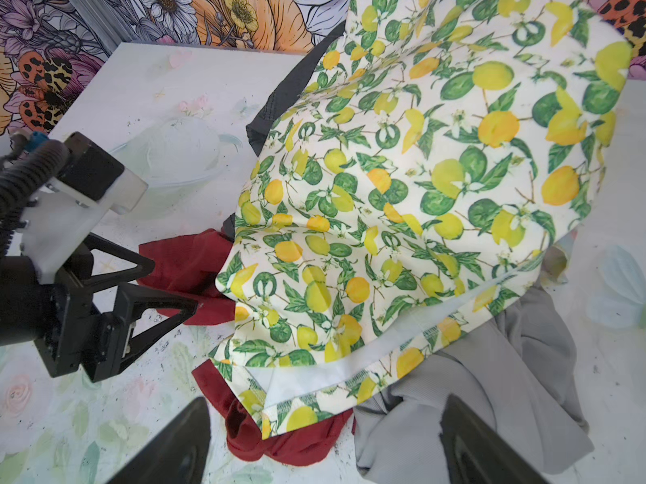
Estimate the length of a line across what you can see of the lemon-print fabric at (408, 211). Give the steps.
Physical size ≈ 26.6 cm
Edges: (273, 127), (529, 286)
Apparent size = sqrt((529 - 273)^2 + (286 - 127)^2) = 301 px
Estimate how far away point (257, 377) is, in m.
0.21
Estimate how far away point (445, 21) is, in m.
0.24
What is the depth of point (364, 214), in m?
0.23
